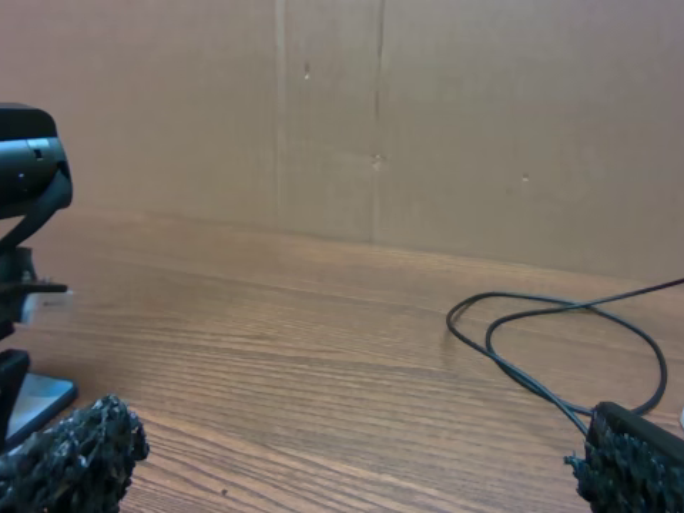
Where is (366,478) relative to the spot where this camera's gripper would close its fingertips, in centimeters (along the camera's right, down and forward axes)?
(1.2, 11.0, 20.5)

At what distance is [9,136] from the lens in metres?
0.276

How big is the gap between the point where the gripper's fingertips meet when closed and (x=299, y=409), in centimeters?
27.9

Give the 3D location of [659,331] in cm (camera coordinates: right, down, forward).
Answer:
(31.9, 7.5, 44.6)

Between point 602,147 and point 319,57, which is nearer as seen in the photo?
point 602,147

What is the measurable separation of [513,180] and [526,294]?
14.4 cm

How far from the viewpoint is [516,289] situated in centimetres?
52.5

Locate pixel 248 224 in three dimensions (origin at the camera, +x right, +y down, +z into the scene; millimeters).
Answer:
(-141, -49, 714)

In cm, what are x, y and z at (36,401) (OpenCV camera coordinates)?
(-22.9, 10.9, 35.8)

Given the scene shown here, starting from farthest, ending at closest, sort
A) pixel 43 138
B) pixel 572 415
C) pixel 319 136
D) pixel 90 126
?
pixel 90 126 > pixel 319 136 > pixel 572 415 > pixel 43 138

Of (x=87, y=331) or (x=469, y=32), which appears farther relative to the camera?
(x=469, y=32)

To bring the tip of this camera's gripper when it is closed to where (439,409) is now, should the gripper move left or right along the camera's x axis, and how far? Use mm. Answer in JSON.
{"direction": "right", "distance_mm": 71}

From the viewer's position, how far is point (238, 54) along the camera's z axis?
0.622 meters

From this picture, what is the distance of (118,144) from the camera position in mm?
740

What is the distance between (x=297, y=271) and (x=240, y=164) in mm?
208

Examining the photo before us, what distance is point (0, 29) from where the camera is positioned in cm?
73.6

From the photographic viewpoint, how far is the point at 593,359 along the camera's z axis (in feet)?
1.336

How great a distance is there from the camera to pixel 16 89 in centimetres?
76.9

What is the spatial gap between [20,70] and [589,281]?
89.7 cm

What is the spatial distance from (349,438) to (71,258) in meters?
0.467

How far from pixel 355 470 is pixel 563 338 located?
9.94 inches

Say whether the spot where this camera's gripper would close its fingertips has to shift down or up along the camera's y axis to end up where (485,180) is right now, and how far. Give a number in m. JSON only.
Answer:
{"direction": "up", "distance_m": 0.130}

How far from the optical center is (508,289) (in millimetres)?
525

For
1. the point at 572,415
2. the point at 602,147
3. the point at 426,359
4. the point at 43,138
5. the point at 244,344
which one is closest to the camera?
the point at 43,138

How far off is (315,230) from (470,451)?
41.9 cm

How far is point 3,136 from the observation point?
0.900 ft

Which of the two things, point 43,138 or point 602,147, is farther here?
point 602,147
